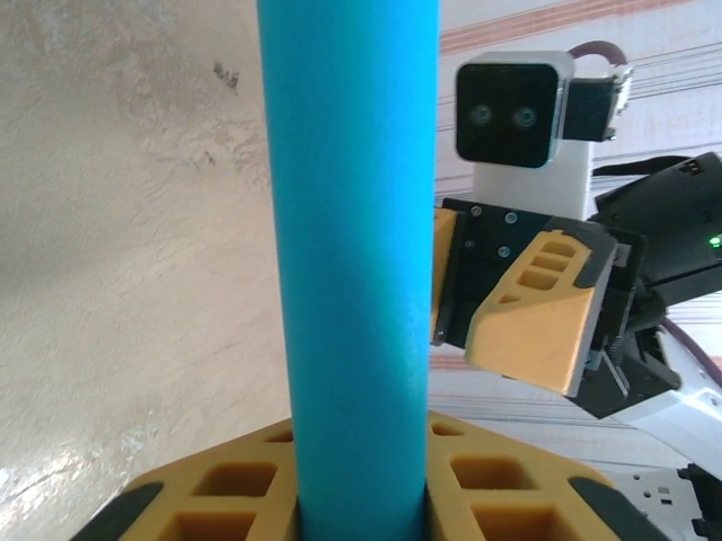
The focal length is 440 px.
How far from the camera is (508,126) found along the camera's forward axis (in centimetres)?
17.8

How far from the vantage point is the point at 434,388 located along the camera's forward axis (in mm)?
830

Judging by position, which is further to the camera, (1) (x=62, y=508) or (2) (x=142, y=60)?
(2) (x=142, y=60)

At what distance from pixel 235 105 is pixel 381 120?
347 millimetres

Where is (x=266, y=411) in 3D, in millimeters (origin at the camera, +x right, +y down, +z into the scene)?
(-76, 123, 373)

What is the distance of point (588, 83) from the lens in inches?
6.34

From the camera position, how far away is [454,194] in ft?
2.231

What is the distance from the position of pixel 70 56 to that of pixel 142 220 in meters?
0.092

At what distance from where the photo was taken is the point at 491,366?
0.124m

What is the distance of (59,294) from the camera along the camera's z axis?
21.5cm

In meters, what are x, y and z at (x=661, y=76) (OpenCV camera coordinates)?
(0.387, -0.243, 0.551)

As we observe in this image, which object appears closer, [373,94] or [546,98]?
[373,94]

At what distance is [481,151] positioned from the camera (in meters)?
0.188

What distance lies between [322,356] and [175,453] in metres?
0.277

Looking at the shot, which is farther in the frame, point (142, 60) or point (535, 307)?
point (142, 60)

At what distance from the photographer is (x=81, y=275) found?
0.743 feet

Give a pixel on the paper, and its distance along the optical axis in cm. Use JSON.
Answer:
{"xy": [350, 248], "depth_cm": 4.5}

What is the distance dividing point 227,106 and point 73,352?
21.4 cm
